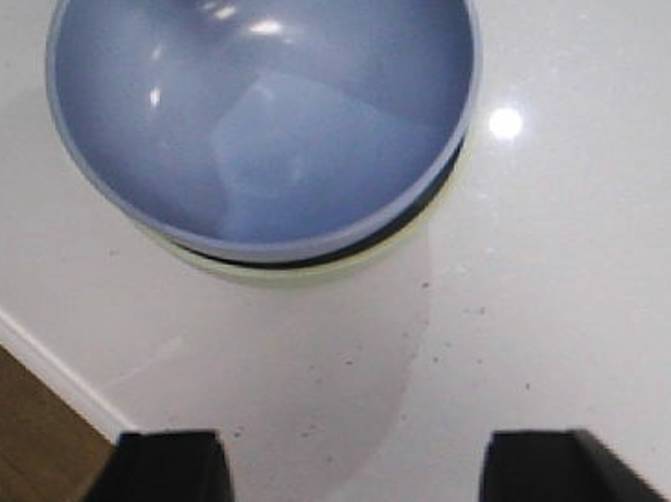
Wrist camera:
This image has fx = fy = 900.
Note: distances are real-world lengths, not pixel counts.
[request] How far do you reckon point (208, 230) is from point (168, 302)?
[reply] 3.8 centimeters
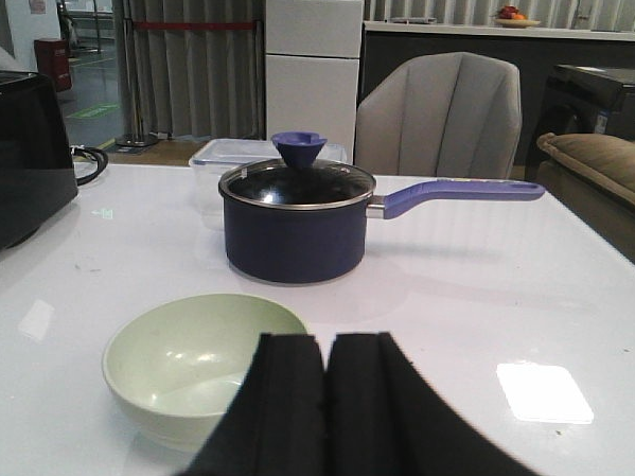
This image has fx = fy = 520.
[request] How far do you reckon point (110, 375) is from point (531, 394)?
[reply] 30.3 centimeters
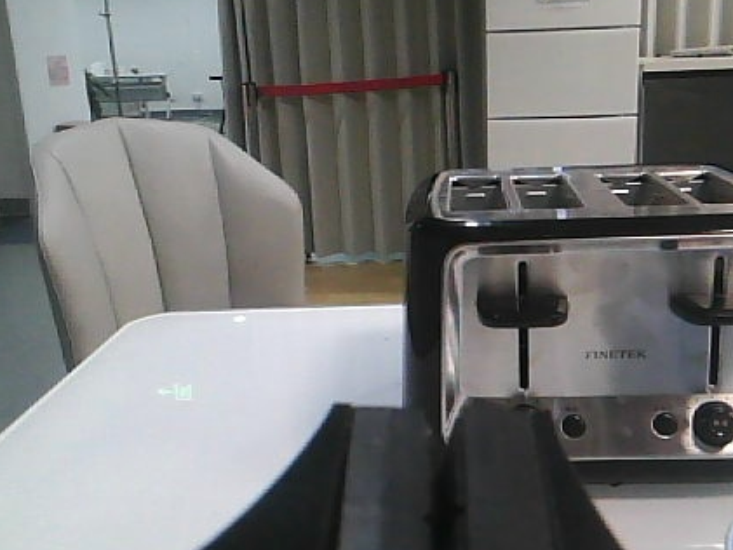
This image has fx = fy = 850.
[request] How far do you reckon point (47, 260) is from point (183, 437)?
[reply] 84.2 centimeters
